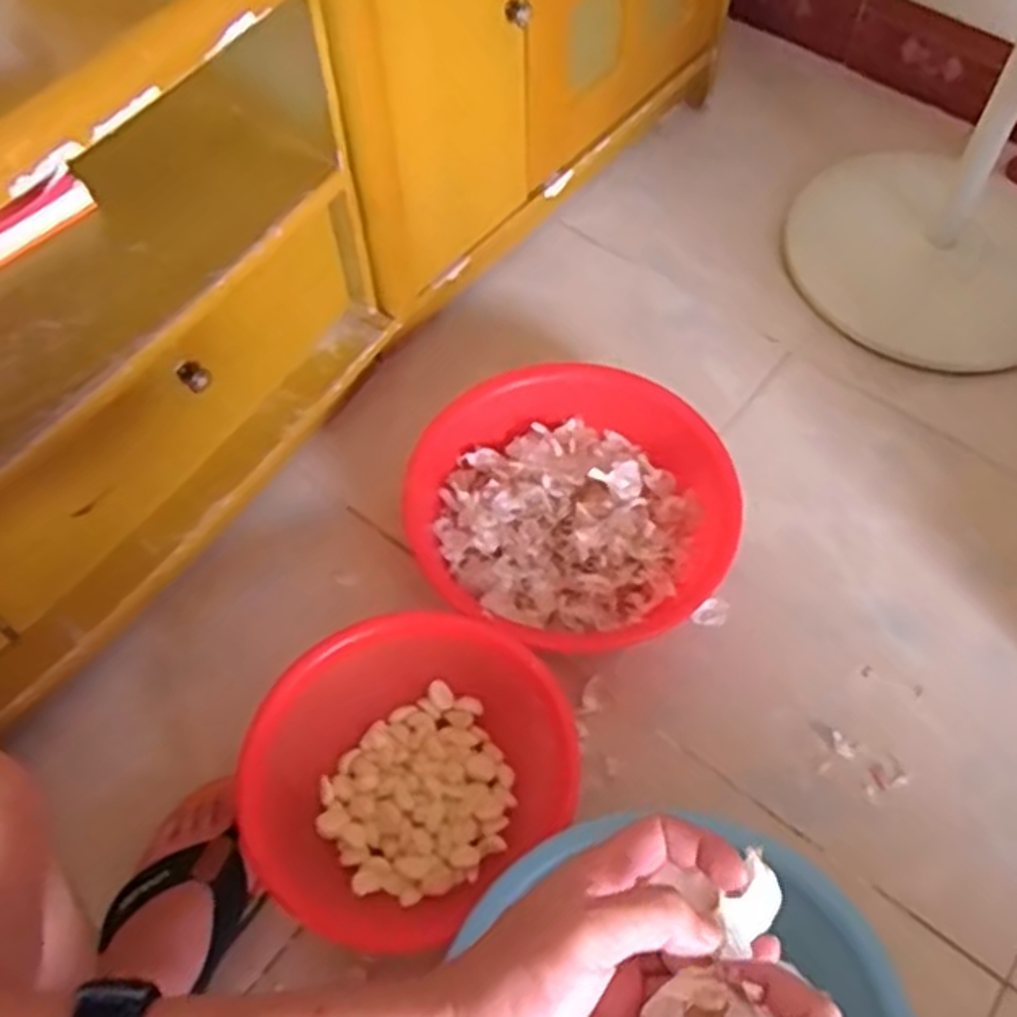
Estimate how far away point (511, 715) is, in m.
0.738
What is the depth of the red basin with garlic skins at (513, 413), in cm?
93.7
